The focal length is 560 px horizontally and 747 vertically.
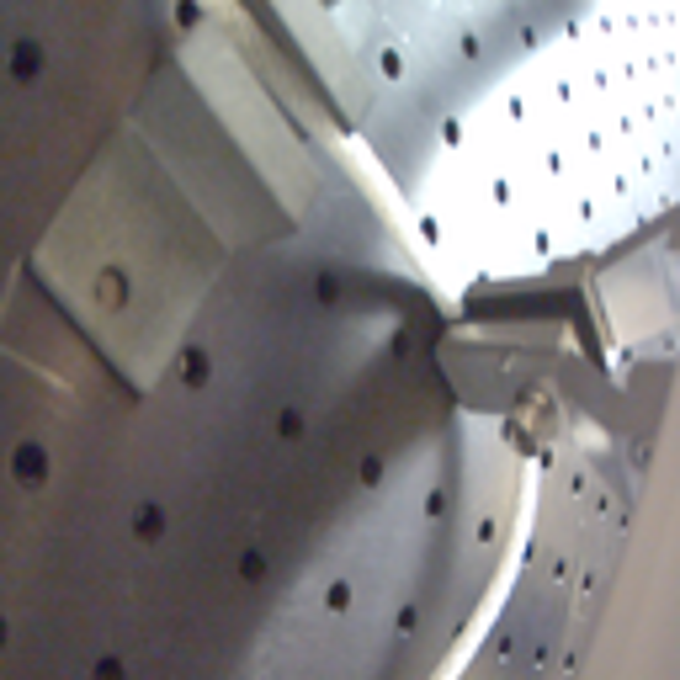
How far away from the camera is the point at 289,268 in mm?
119

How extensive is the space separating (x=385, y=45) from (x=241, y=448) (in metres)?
0.08

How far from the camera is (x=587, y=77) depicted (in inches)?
7.88

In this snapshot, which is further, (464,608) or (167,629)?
(464,608)

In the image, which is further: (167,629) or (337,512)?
(337,512)

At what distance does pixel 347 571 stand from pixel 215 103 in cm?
8.7

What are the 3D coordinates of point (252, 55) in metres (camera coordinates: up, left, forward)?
(0.038, 0.016, 0.092)

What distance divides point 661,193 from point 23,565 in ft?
0.94

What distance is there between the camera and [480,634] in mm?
144

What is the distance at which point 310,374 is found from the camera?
123mm

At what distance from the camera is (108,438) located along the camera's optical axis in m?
0.10

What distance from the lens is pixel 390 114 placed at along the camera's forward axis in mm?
136

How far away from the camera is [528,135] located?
17.3cm

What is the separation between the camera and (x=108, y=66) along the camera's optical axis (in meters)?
0.09

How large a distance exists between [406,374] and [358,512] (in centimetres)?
2.9

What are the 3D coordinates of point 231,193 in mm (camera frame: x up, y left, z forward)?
(19, 19, 92)

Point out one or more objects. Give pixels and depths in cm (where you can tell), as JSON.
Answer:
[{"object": "cable", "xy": [374, 193]}, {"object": "grey metal clip", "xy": [162, 215], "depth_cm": 9.8}]
